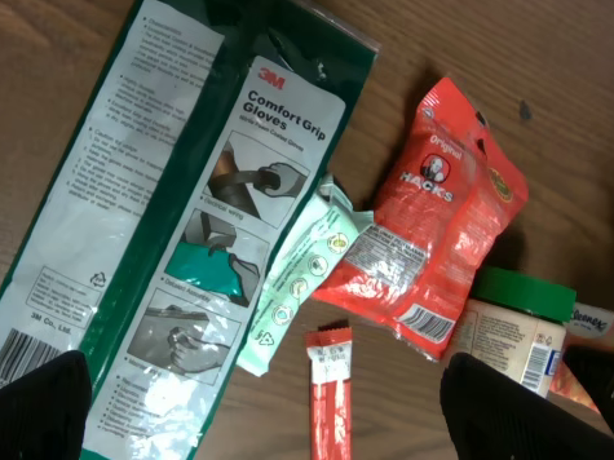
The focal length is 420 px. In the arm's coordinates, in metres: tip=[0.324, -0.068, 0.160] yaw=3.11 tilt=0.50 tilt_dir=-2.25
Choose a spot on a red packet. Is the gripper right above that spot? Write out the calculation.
Red packet: at (327, 343)
Spot straight below the gripper: (181, 274)
Error right in the picture ≈ 0.101 m
Error up in the picture ≈ -0.055 m
Picture right, in the arm's axes = (cos(yaw), sin(yaw)) = (cos(3.11), sin(3.11)) = (-1.000, 0.032)
Picture up, in the arm's axes = (-sin(yaw), cos(yaw)) = (-0.032, -1.000)
Move = error right * picture right + error up * picture up = 0.101 * (-1.000, 0.032) + (-0.055) * (-0.032, -1.000) = (-0.099, 0.058) m
New position = tip + move = (0.324, -0.068) + (-0.099, 0.058) = (0.225, -0.010) m
Length of the move = sqrt((-0.099)^2 + 0.058^2) = 0.115 m
Lined up (within 0.02 m)? 0.115 >= 0.02, so no
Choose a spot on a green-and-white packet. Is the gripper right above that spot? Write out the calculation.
Green-and-white packet: at (327, 228)
Spot straight below the gripper: (181, 274)
Error right in the picture ≈ 0.088 m
Error up in the picture ≈ 0.025 m
Picture right, in the arm's axes = (cos(yaw), sin(yaw)) = (cos(3.11), sin(3.11)) = (-1.000, 0.032)
Picture up, in the arm's axes = (-sin(yaw), cos(yaw)) = (-0.032, -1.000)
Move = error right * picture right + error up * picture up = 0.088 * (-1.000, 0.032) + 0.025 * (-0.032, -1.000) = (-0.089, -0.022) m
New position = tip + move = (0.324, -0.068) + (-0.089, -0.022) = (0.235, -0.090) m
Length of the move = sqrt((-0.089)^2 + (-0.022)^2) = 0.092 m
Lined up (within 0.02 m)? 0.092 >= 0.02, so no
